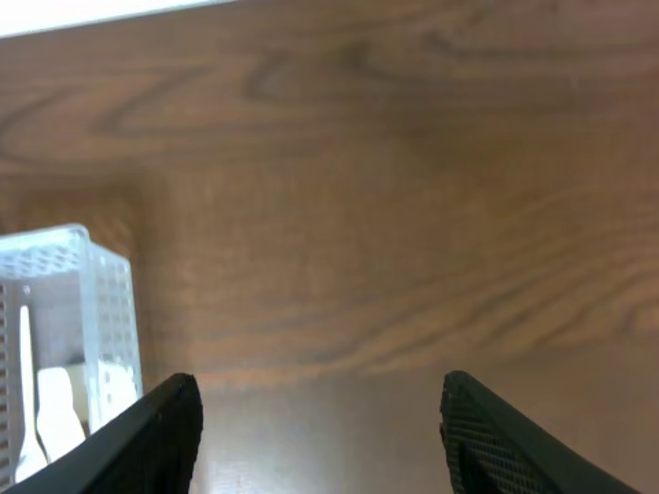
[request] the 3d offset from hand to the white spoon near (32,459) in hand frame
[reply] left: 21.8 centimeters, down: 22.1 centimeters, forward: 16.8 centimeters
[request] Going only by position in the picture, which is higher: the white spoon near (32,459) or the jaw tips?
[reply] the jaw tips
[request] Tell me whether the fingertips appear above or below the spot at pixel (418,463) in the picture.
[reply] above
